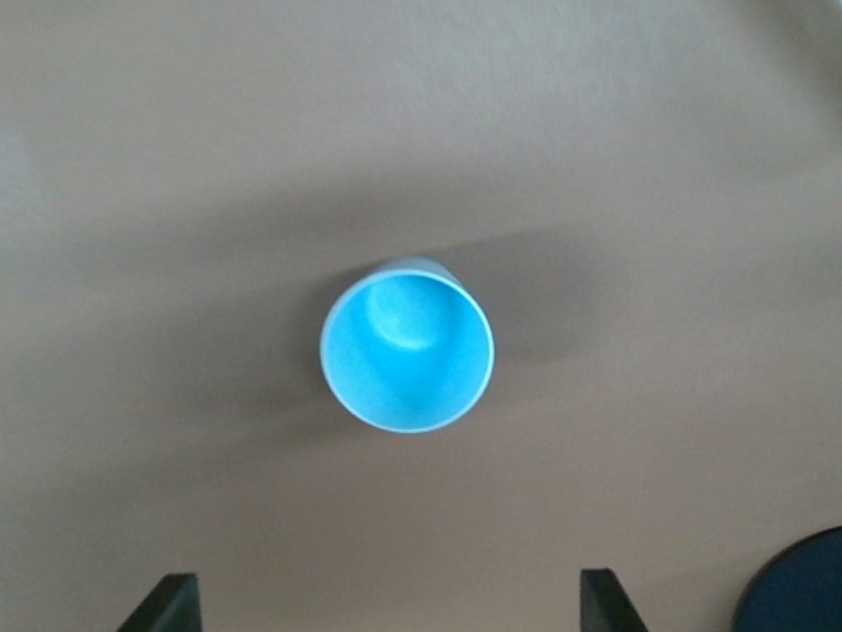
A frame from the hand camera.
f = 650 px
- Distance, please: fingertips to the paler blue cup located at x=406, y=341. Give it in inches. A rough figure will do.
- 8in
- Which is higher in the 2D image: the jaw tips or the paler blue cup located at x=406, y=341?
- the paler blue cup located at x=406, y=341
